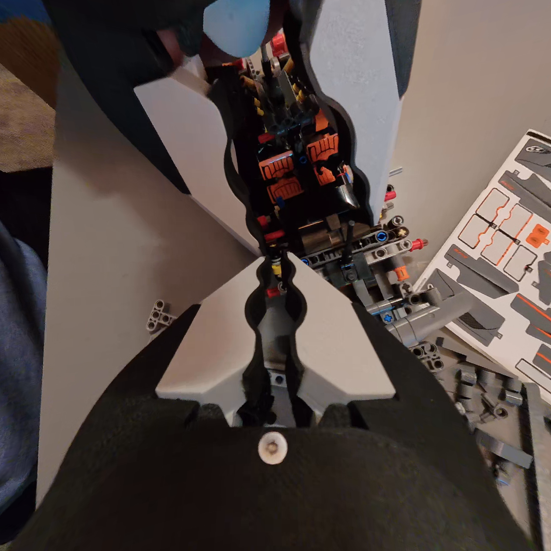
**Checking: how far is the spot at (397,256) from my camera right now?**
It's about 15.1 centimeters away.

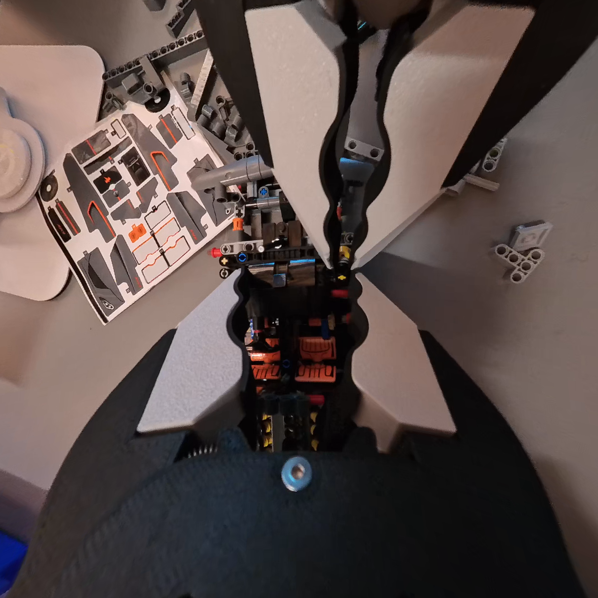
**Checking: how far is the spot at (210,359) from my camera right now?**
It's about 7.9 centimeters away.

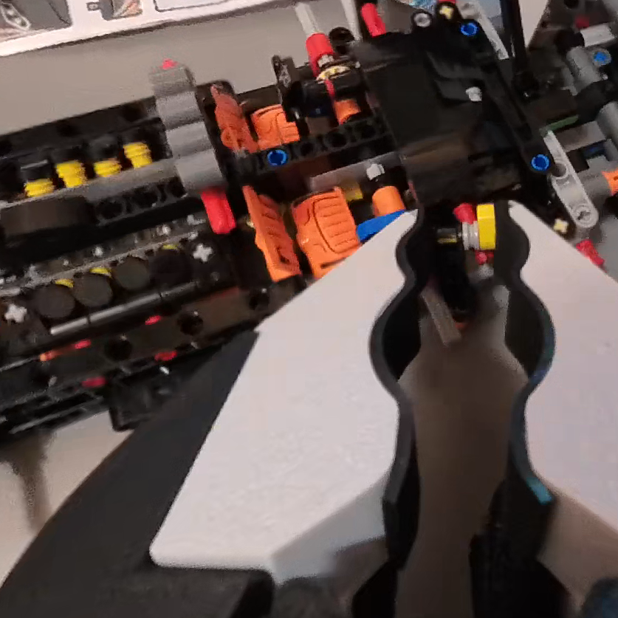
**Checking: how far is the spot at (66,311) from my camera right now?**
It's about 15.2 centimeters away.

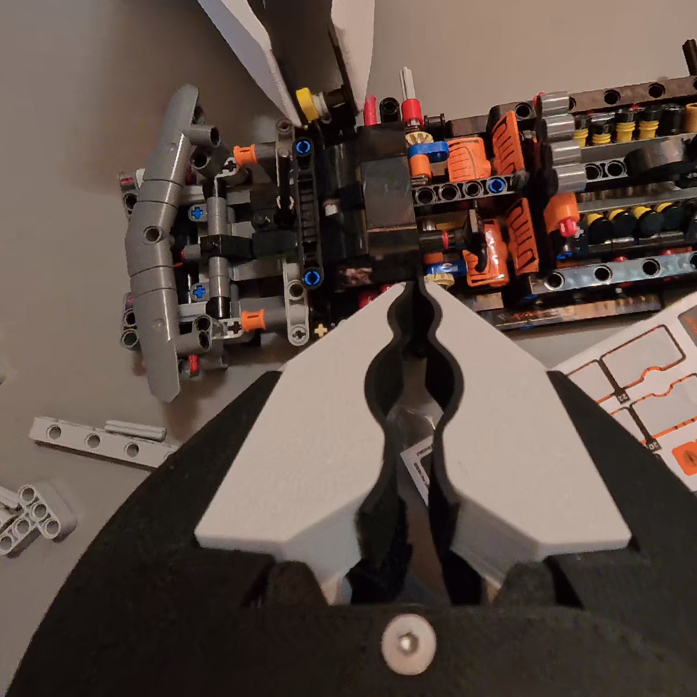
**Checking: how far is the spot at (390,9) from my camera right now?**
It's about 20.2 centimeters away.

